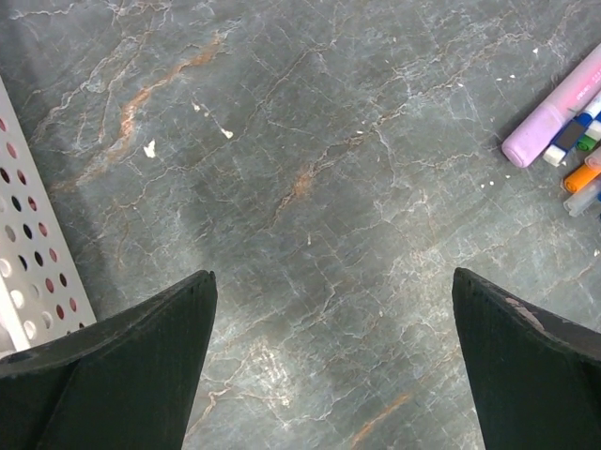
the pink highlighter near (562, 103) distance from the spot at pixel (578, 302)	15 centimeters
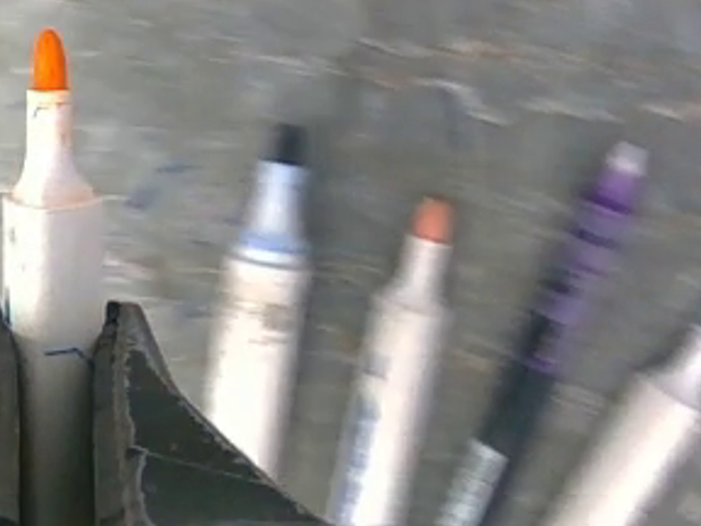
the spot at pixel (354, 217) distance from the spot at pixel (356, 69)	3 centimeters
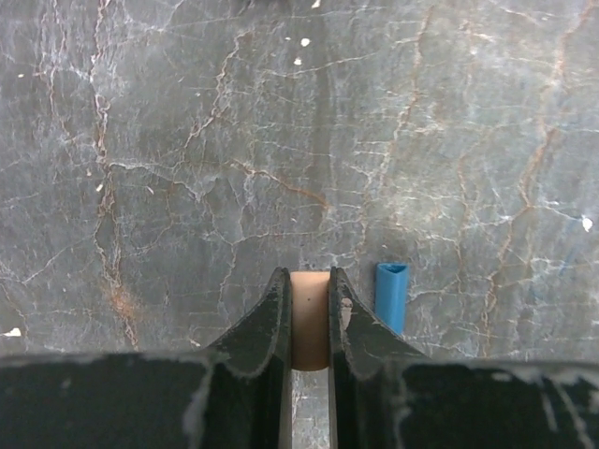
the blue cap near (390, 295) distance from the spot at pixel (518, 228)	6 centimeters
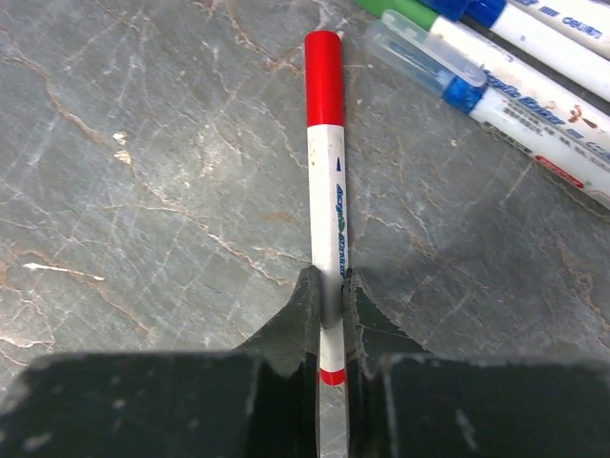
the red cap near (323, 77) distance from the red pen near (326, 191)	4 centimeters
